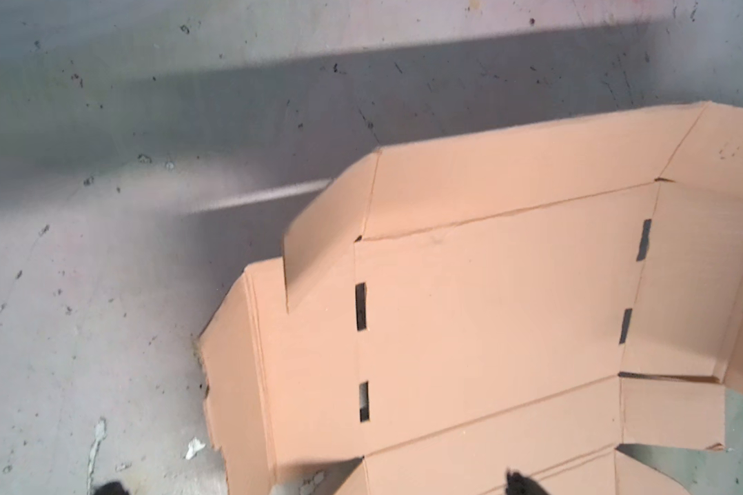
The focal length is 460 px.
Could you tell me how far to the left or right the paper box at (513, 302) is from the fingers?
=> right: 92 millimeters
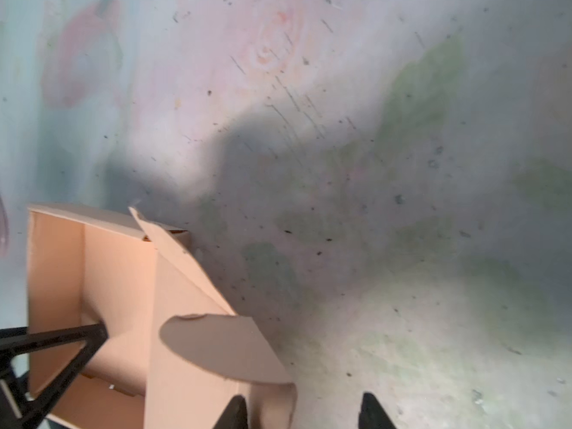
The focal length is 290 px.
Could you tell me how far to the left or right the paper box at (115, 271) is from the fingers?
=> left: 146 millimeters
